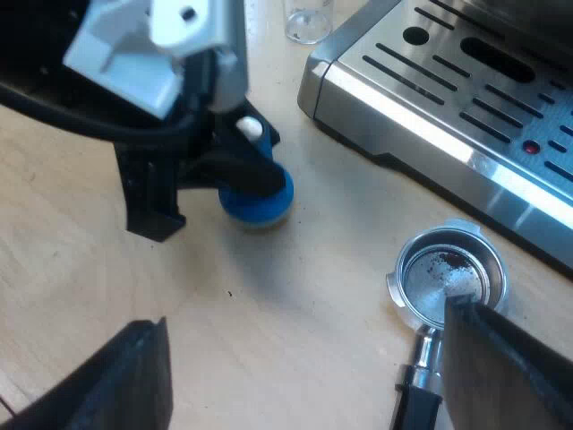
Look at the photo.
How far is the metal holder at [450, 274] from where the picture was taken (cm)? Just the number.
31.3
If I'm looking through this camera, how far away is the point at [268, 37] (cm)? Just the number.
46.9
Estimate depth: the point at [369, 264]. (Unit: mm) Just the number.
367
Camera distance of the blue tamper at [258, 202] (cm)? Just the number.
34.9
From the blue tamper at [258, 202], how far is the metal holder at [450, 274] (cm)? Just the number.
12.5
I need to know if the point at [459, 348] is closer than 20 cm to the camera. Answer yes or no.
Yes
